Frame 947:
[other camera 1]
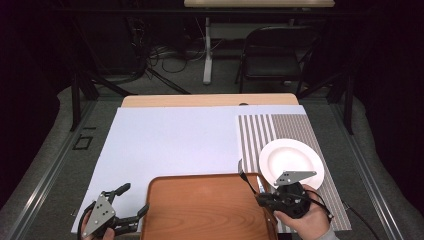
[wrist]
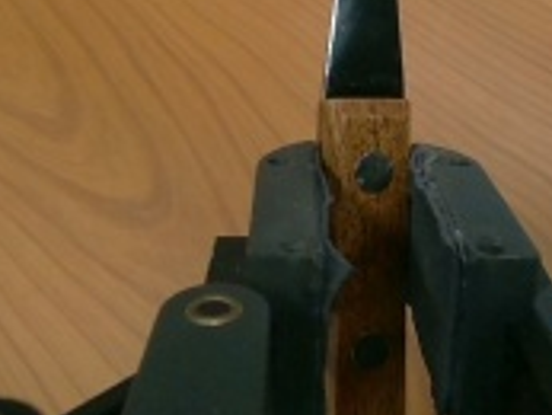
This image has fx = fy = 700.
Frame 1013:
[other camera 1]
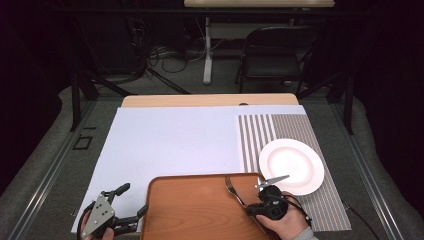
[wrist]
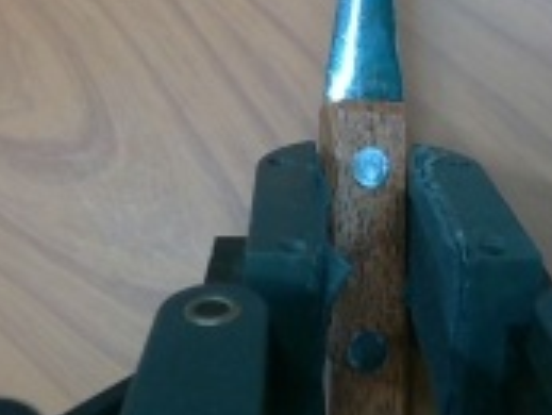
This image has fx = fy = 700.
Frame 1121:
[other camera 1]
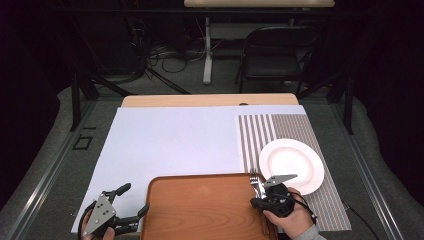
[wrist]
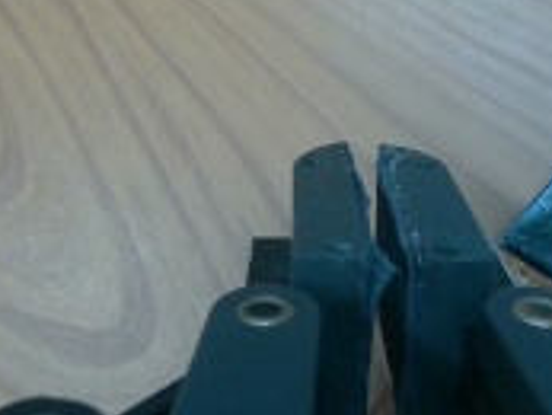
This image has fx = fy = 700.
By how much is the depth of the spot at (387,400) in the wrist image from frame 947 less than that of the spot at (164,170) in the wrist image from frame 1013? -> 3.7 centimetres
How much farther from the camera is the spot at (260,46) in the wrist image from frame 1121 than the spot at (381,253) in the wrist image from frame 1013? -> 4.6 centimetres
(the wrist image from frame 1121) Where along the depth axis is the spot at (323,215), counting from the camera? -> 8.2 centimetres
